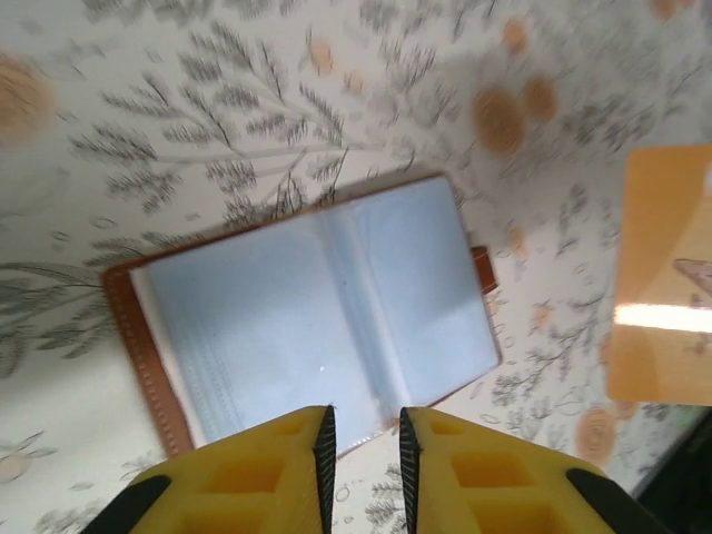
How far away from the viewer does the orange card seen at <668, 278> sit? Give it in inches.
5.4 in.
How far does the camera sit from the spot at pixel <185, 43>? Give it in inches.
6.4 in.
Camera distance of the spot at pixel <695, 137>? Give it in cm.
34.4 cm.
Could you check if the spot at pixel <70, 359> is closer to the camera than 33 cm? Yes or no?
Yes.
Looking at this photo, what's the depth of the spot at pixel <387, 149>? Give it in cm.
20.5 cm.
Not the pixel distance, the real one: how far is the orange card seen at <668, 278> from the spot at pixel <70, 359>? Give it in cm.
19.6 cm.
